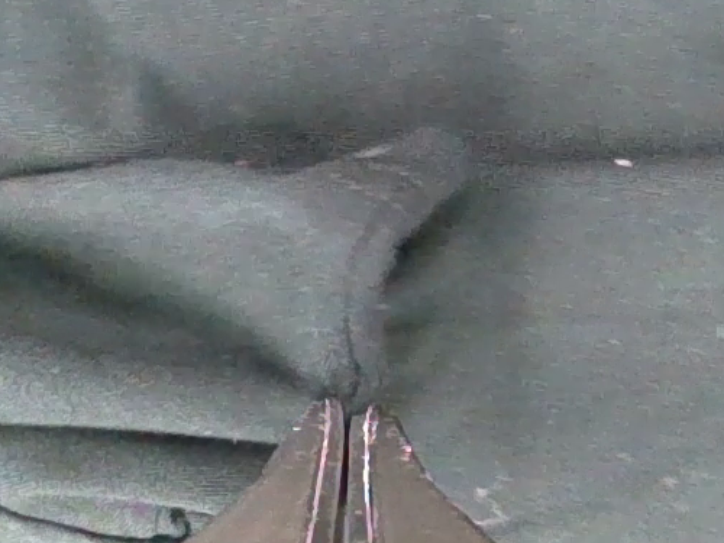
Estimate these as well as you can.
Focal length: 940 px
Give me the depth of the surface at x=293, y=99. [cm]
Answer:
15.9 centimeters
How far back from the lens is the surface at x=158, y=243 in cm?
Answer:
15.6 centimeters
Tell me the distance from the viewpoint to the surface at x=503, y=173. [cm]
Answer:
16.0 centimeters
Is the surface at x=398, y=464 nearer the camera than the surface at x=343, y=288, or is it the reverse?
Answer:
the surface at x=398, y=464
Need depth of the surface at x=439, y=255 from the camera. [cm]
Answer:
16.2 centimeters
The surface at x=158, y=243 is how far from the surface at x=504, y=254 in cm?
Answer:
5.9 centimeters
Depth of the surface at x=504, y=254 from the viewer in cm?
Answer:
16.2 centimeters
